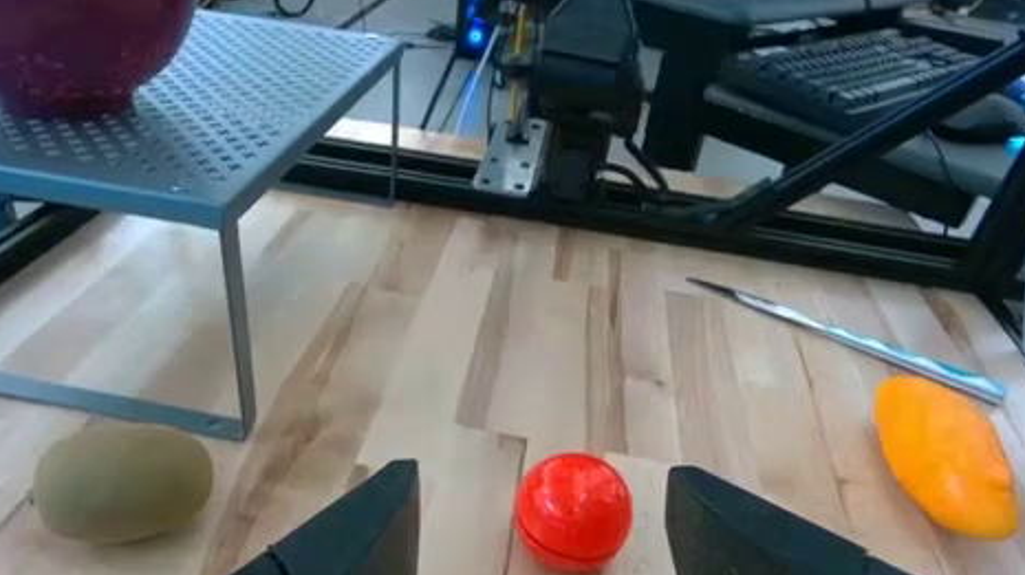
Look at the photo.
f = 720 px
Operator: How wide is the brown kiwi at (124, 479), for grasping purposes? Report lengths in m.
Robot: 0.049 m
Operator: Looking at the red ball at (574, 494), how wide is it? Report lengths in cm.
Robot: 5.1 cm
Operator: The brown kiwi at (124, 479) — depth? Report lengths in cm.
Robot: 29.5 cm
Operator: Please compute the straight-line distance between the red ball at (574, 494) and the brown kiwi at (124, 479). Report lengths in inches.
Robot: 7.5 in
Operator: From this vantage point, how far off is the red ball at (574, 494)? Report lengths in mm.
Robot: 318 mm
